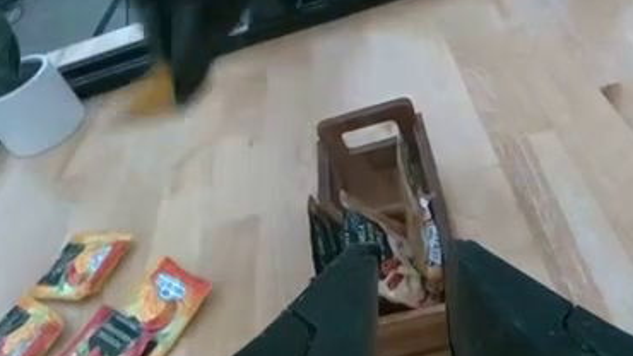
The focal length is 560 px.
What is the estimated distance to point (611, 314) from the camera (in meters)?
0.29

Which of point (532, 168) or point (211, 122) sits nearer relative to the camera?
point (532, 168)

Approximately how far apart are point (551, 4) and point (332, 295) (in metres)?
0.53

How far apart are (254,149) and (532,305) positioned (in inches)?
17.51

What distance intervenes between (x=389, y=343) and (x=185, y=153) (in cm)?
31.4

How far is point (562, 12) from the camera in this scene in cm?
50.3

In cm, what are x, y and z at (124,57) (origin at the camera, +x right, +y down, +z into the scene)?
(-24.1, -15.2, 70.7)

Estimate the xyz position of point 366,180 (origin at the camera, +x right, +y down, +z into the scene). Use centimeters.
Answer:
(3.7, 0.2, 40.4)

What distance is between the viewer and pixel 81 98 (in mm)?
696

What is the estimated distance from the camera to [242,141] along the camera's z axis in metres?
0.52

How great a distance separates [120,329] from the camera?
39.6 centimetres

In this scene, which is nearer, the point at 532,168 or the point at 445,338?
the point at 445,338

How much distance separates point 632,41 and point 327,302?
0.47 meters

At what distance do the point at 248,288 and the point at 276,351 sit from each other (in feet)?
1.10

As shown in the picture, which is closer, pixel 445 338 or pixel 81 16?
pixel 445 338

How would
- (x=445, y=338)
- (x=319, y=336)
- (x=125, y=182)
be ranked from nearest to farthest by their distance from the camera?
(x=319, y=336)
(x=445, y=338)
(x=125, y=182)

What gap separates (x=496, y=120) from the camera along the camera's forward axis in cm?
42.8

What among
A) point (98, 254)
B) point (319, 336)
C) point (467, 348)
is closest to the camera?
point (319, 336)

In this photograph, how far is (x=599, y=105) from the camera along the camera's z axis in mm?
402

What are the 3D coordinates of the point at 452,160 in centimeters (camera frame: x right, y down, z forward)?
(10.3, -1.4, 41.3)

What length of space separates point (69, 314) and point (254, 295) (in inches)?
6.07

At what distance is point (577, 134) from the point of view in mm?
389

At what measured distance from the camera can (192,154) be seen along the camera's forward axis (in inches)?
21.04
